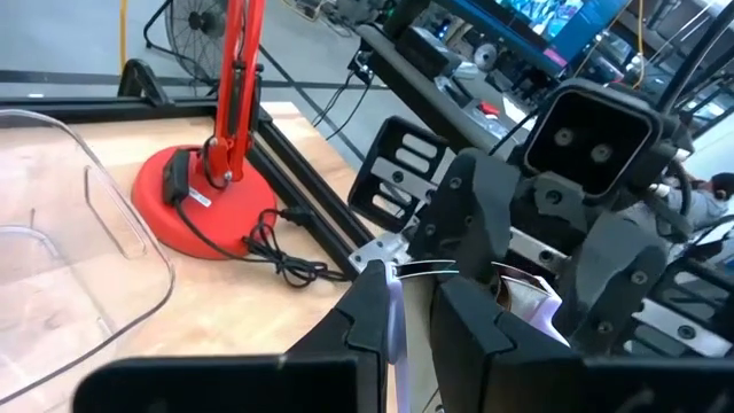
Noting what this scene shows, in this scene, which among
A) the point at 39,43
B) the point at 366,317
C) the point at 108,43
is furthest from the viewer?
the point at 108,43

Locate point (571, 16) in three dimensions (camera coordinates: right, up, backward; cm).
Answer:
(51.1, 49.0, -93.2)

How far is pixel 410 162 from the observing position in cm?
20.8

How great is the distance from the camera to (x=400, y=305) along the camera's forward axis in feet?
0.33

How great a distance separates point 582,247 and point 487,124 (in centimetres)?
61.7

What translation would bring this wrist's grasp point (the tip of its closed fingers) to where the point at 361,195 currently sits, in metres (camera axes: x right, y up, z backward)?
(-0.015, 0.027, -0.105)

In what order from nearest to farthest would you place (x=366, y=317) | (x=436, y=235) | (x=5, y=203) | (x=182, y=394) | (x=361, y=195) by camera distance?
(x=182, y=394)
(x=366, y=317)
(x=436, y=235)
(x=361, y=195)
(x=5, y=203)

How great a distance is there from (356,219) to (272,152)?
6.11 inches

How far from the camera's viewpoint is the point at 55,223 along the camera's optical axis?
0.31 metres

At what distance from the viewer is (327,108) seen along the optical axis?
2595 millimetres

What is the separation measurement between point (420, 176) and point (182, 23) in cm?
211.6

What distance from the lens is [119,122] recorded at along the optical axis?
417 mm

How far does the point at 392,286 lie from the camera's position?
9.5 cm

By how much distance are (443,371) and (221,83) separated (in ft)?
1.15

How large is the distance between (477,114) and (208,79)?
175.1 cm

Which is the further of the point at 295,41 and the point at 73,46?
the point at 295,41

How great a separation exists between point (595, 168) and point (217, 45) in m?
2.02

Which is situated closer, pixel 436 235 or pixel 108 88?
pixel 436 235

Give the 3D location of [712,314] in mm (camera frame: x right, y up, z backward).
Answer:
(153, -47, -165)

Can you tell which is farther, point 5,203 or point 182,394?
point 5,203

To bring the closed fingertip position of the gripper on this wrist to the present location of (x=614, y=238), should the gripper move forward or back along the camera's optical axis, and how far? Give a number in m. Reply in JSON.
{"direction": "forward", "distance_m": 0.049}

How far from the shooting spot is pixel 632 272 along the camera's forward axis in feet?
0.52

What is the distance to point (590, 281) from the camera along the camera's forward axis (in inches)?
5.92

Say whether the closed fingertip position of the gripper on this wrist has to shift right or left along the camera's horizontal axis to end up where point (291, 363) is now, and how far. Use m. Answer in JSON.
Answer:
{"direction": "left", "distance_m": 0.018}

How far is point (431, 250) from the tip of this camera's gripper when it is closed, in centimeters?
7.5

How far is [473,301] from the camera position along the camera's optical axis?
7.8 cm

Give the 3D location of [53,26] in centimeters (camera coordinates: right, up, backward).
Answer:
(-148.1, 85.5, -172.0)
